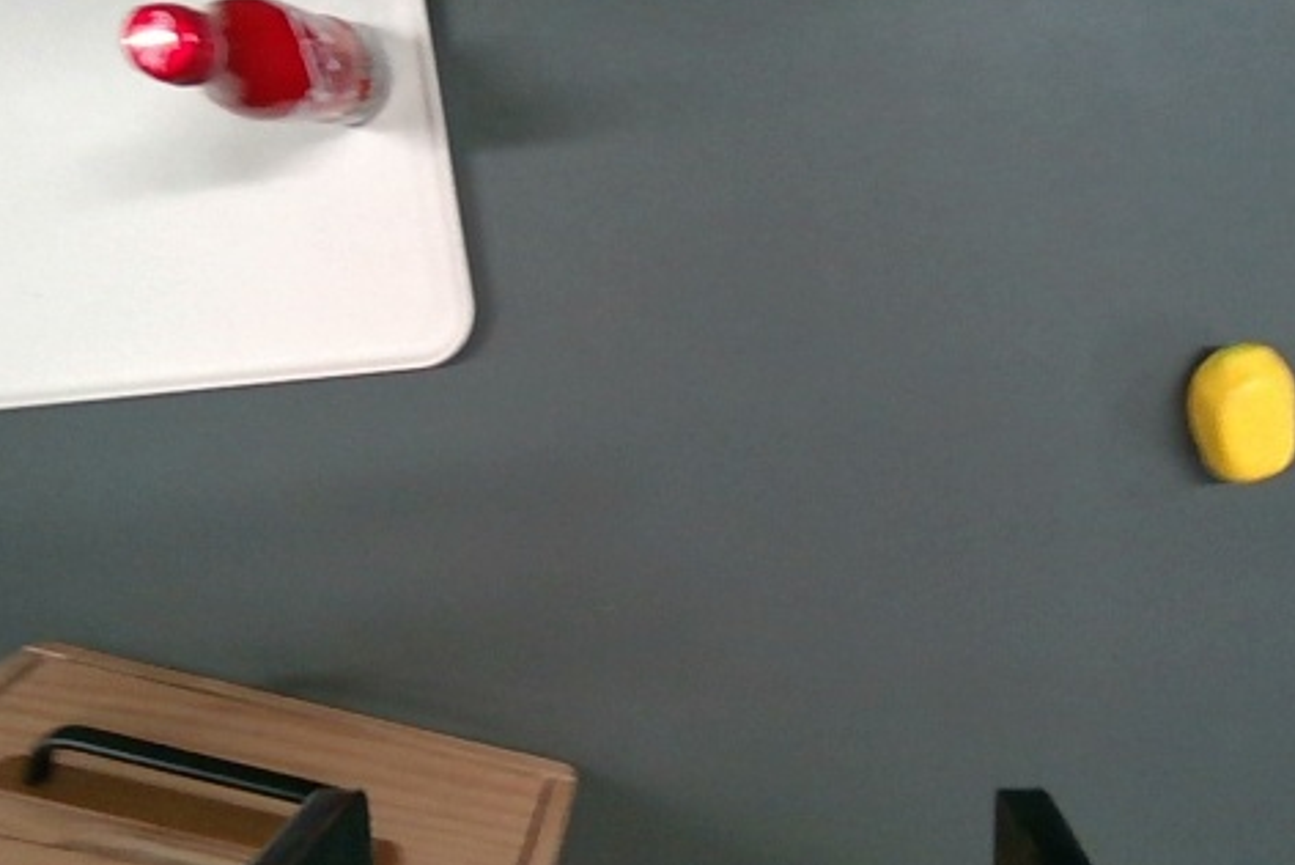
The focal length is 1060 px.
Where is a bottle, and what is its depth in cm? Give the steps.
Position in the image: (270, 59)
Opposite edges: (238, 111), (271, 0)
Span in pixels = √((271 - 238)² + (111 - 0)²) = 116 px
Real span ≈ 4.8 cm
Distance = focal length × real span / span in pixels = 1060 × 4.8 / 116 = 43.9 cm
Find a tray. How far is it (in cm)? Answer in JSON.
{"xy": [75, 232], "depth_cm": 56.8}
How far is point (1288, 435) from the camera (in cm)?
57.8
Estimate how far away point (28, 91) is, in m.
0.548
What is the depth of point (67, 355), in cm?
58.6
